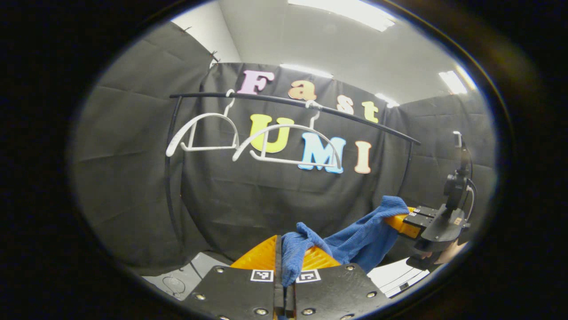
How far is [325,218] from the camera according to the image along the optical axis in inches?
39.85

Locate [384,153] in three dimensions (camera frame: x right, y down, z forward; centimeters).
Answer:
(88.3, -8.8, 101.2)

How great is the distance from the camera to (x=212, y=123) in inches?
40.33

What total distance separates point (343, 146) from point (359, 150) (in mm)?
149

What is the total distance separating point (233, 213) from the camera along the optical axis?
3.162 feet

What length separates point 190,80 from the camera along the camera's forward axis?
0.858 m

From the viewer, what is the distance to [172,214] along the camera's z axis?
445 mm

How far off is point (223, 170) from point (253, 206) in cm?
37.0

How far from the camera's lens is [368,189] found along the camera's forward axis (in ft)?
3.390

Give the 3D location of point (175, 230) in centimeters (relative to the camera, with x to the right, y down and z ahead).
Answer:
(-54.5, 39.4, 47.6)

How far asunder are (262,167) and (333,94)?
0.976 meters

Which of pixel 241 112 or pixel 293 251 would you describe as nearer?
pixel 293 251

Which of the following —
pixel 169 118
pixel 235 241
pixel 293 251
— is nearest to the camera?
pixel 293 251

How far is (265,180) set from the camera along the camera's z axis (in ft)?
3.224

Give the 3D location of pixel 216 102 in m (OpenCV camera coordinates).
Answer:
(-0.590, -0.594, 1.042)

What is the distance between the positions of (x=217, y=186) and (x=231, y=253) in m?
0.767

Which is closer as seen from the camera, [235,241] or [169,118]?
[169,118]

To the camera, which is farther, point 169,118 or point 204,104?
point 204,104

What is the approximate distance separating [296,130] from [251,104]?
45.4 cm

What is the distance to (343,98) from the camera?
3.568 feet

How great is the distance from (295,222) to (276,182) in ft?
1.281

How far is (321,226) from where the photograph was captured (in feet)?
3.326

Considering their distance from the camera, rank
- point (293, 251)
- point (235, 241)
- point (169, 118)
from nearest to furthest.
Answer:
1. point (293, 251)
2. point (169, 118)
3. point (235, 241)
